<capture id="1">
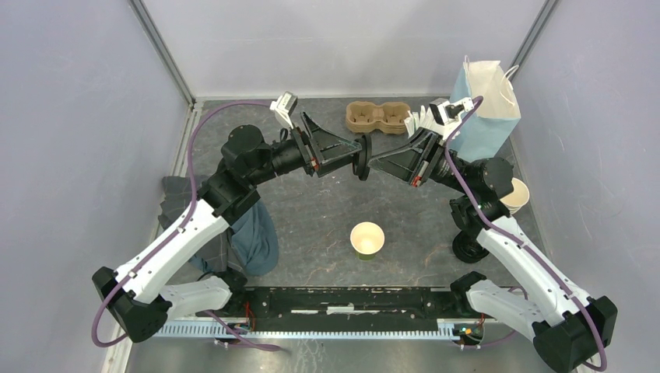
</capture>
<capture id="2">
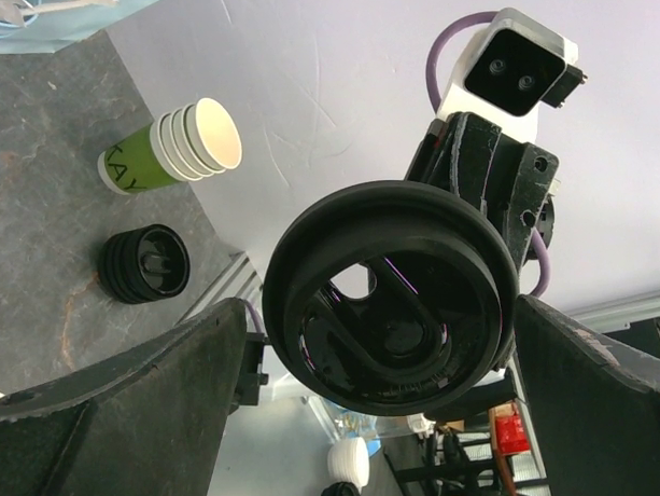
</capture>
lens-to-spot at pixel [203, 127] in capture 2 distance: 56 centimetres.
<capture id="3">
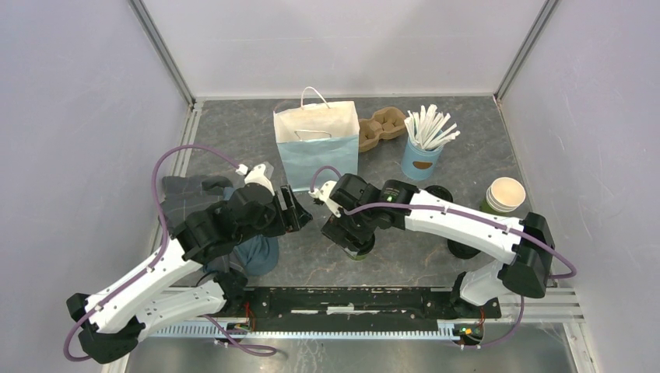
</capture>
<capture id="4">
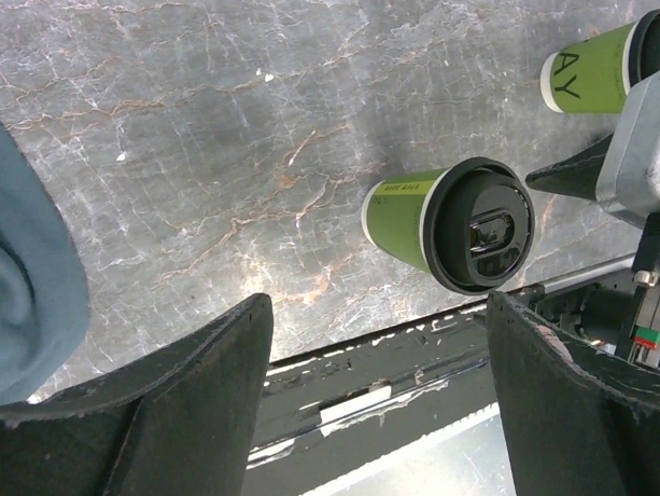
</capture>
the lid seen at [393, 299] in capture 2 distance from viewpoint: 15 centimetres.
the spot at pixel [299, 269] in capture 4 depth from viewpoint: 37 centimetres.
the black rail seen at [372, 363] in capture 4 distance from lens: 41 centimetres.
